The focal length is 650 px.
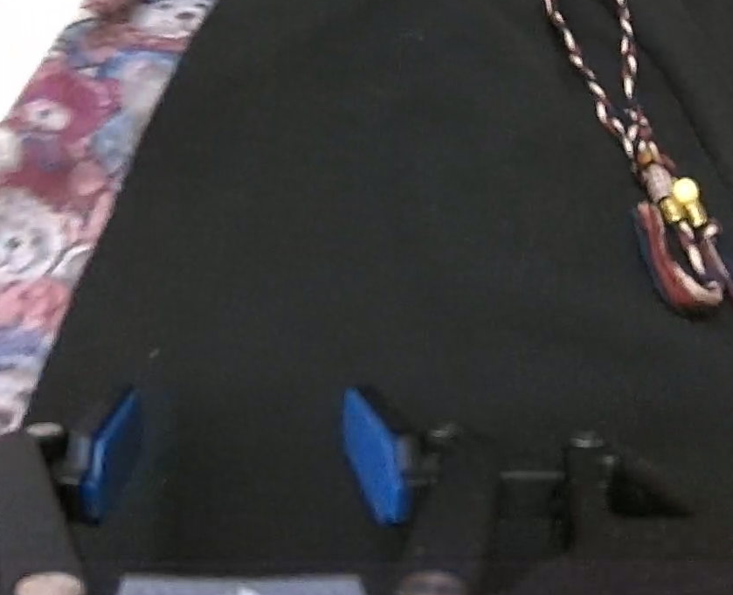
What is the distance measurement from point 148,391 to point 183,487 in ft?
0.100

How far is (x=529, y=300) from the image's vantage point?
201mm

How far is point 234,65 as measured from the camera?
0.739ft

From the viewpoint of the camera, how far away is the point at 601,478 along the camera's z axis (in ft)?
0.282

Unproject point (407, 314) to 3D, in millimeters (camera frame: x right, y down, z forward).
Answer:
(13, 5, 195)

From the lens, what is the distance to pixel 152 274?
19.2cm

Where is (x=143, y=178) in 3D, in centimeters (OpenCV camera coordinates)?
(-7.5, -4.0, 20.4)

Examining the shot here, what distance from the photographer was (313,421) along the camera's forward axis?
0.585ft

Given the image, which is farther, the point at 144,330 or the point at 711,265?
the point at 711,265

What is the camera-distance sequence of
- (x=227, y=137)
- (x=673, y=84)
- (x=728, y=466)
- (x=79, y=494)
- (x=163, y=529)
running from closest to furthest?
1. (x=79, y=494)
2. (x=163, y=529)
3. (x=728, y=466)
4. (x=227, y=137)
5. (x=673, y=84)

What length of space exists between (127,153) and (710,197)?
228 millimetres

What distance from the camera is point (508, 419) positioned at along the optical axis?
184 millimetres

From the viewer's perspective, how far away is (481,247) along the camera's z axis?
206mm

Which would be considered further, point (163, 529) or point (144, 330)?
point (144, 330)

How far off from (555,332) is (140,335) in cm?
12.8

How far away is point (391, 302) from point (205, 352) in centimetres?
5.8

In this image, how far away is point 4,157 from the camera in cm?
19.2

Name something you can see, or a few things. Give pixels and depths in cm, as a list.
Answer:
- braided drawstring (676, 209): 22.7 cm
